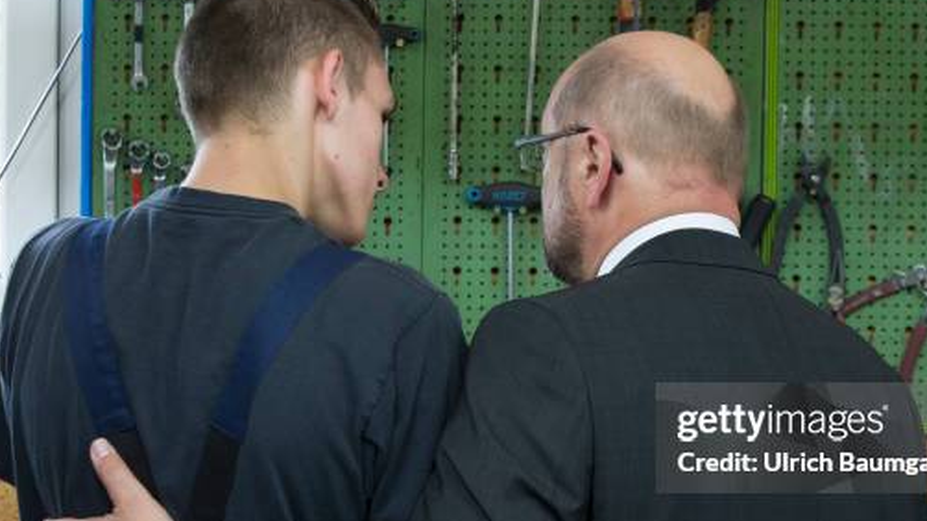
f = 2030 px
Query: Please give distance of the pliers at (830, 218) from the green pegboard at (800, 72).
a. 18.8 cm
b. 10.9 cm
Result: a
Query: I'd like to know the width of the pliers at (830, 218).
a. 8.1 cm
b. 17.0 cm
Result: a
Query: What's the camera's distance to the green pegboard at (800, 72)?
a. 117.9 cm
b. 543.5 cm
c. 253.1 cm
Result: c
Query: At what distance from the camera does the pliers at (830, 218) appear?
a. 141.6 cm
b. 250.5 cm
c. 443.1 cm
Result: b
